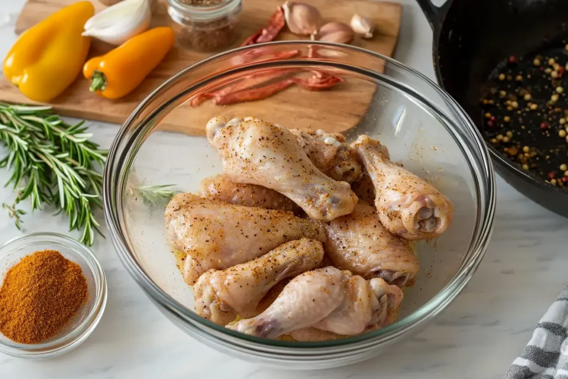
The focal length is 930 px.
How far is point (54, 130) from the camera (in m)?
0.755
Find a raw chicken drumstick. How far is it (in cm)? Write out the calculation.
Location: (326, 306)
Edges: (229, 326), (401, 293)
Apparent size = √((401 - 229)² + (326 - 293)²) = 175 px
Actual size ≈ 11.0 cm
Distance = focal length · actual size / apparent size = 930 · 11.0 / 175 = 58.5 cm
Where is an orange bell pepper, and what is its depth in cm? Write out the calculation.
Location: (128, 63)
Edges: (90, 88), (172, 32)
Apparent size = √((172 - 90)² + (88 - 32)²) = 99 px
Actual size ≈ 8.5 cm
Distance = focal length · actual size / apparent size = 930 · 8.5 / 99 = 79.8 cm
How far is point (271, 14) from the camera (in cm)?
85.2
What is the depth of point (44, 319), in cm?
64.6
